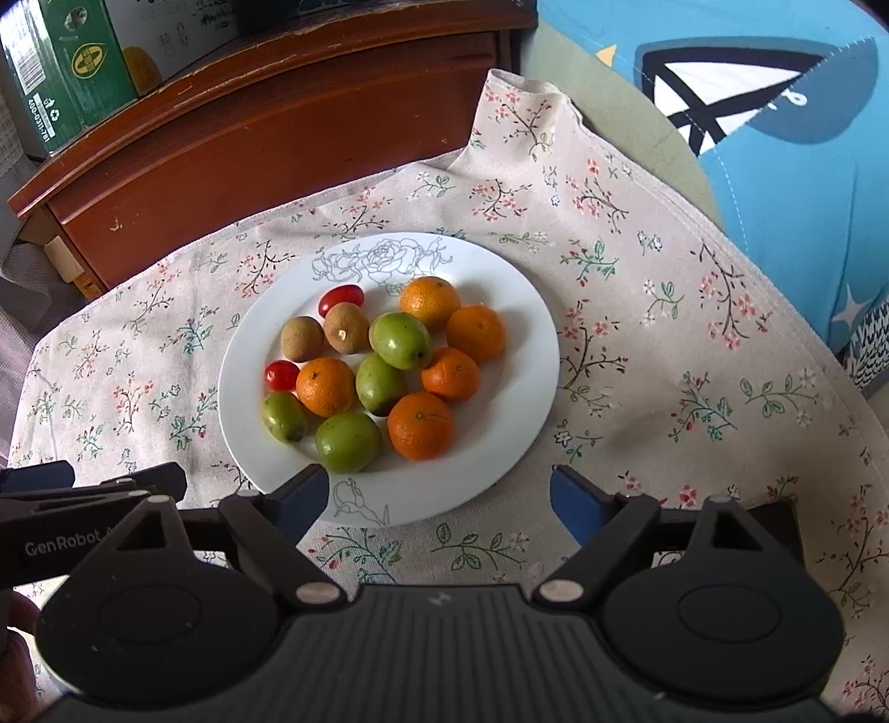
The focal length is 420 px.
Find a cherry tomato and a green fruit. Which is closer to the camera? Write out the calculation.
Cherry tomato: at (350, 292), depth ~ 25.2 cm
Green fruit: at (350, 437), depth ~ 18.8 cm
Comparison: 18.8 < 25.2
Answer: green fruit
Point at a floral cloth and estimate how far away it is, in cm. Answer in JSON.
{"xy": [695, 385], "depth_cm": 19.9}
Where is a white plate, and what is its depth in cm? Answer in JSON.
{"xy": [501, 420], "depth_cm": 20.6}
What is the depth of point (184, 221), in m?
0.310
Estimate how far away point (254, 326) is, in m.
0.256
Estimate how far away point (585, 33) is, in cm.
18.3
